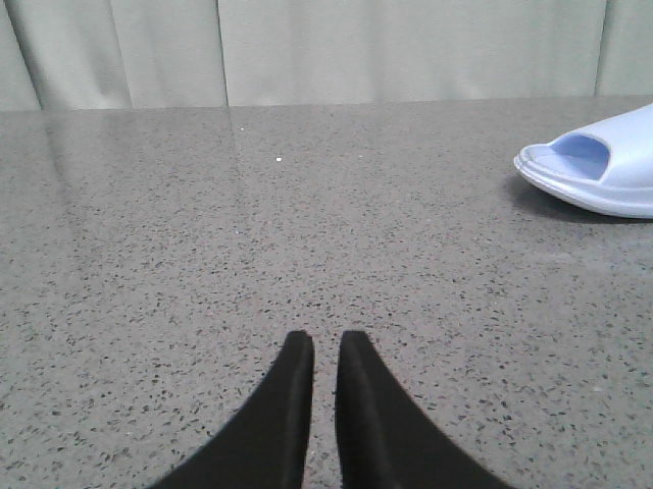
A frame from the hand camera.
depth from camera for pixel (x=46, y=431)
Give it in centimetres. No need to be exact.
19 cm
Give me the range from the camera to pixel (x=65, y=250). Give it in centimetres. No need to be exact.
31 cm
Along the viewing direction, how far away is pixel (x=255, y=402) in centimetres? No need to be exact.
8 cm
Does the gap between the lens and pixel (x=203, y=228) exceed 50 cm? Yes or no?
no
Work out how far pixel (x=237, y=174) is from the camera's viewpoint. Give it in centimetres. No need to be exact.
42 cm
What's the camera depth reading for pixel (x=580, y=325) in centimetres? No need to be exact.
23 cm
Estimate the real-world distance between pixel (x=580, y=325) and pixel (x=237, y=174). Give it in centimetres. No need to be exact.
28 cm
